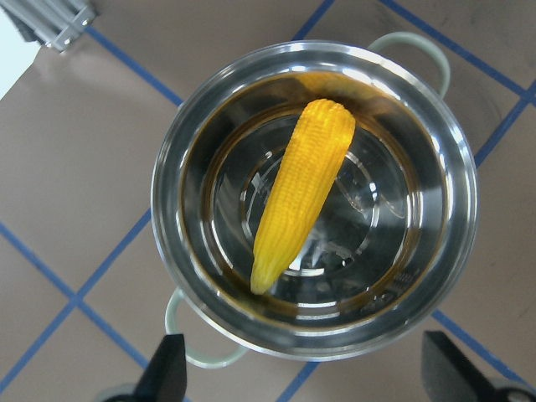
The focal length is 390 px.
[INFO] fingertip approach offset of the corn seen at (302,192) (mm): 166
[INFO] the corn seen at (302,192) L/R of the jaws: right
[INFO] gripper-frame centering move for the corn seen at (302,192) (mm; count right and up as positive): (14, 49)
